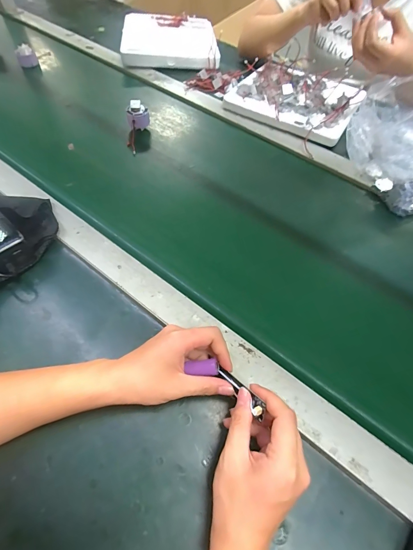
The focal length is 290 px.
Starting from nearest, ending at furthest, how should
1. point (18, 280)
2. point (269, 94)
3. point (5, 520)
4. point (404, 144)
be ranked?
point (5, 520), point (18, 280), point (404, 144), point (269, 94)

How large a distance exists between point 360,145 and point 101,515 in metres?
0.69

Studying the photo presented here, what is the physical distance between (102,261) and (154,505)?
314 millimetres

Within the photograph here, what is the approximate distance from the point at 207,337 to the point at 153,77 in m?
0.72

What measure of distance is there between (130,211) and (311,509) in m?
0.49

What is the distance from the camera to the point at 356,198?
0.55 metres

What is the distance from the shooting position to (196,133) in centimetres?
62.0

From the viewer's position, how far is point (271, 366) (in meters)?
0.37

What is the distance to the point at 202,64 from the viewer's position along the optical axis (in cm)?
74.2

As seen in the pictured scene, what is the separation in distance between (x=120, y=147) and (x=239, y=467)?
58.9 centimetres

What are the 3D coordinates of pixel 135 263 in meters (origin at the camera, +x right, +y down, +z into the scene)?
(-0.108, -0.018, 0.445)

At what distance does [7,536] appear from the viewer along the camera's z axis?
281 mm

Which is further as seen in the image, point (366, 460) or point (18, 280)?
point (18, 280)

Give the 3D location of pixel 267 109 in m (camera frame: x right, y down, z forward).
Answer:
(0.134, -0.365, 0.640)

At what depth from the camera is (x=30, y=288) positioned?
0.42m

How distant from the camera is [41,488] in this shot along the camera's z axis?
11.87 inches

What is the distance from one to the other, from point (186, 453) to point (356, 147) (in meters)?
0.60

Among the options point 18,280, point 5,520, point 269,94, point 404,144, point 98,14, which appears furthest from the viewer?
point 98,14

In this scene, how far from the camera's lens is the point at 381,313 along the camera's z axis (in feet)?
1.49

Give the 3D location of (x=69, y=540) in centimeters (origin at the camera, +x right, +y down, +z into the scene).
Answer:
(-13.3, 25.7, 28.2)

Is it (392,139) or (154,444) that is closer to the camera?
(154,444)

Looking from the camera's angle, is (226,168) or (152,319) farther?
(226,168)

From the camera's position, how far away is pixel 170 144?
59.3 cm
